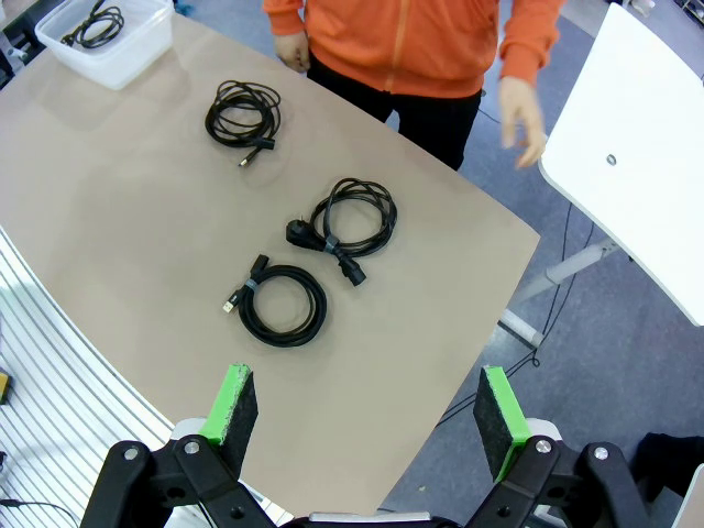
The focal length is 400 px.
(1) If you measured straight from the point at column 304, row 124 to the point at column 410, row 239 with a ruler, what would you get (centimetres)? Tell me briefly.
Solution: 27.5cm or so.
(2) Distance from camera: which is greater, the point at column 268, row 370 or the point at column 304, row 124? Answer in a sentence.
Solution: I'd go with the point at column 304, row 124.
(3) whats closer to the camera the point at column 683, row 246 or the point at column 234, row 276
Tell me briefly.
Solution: The point at column 234, row 276, I think.
